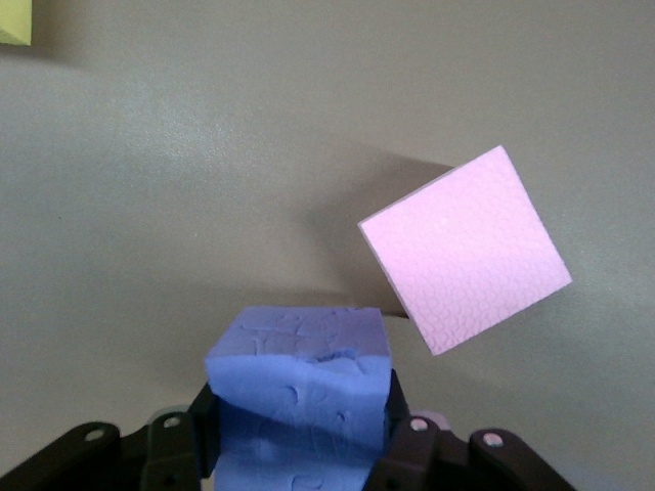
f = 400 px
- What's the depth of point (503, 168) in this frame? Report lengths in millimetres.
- Approx. 147 mm.
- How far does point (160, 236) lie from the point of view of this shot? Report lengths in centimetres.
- Approx. 21.6 cm.
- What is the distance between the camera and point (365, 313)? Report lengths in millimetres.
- Approx. 160 mm.
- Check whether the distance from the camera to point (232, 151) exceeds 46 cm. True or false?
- False.
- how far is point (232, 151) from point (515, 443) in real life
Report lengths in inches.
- Approx. 7.1 in.
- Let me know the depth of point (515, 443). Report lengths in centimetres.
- Approx. 10.5 cm.
